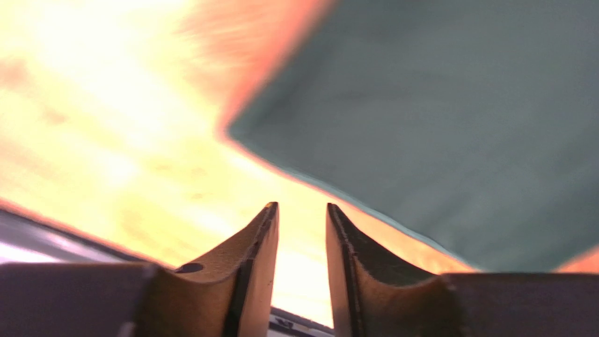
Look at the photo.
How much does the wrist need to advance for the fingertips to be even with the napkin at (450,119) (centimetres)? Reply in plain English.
Along the gripper's pointing direction, the napkin at (450,119) lies ahead of the fingertips by 7.9 cm.
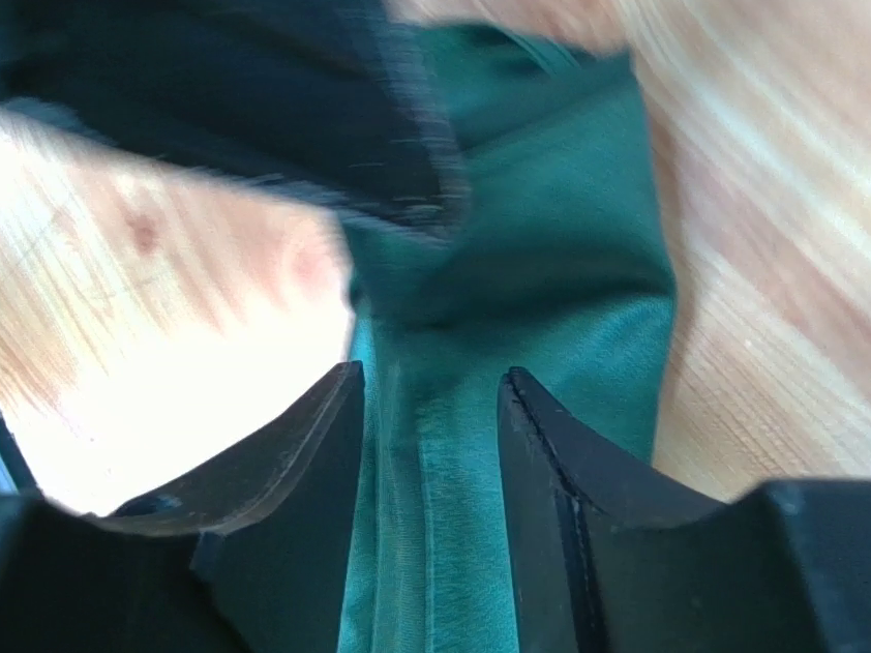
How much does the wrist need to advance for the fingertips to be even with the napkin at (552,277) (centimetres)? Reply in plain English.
Along the gripper's pointing direction, the napkin lies ahead of the fingertips by 4.0 cm.
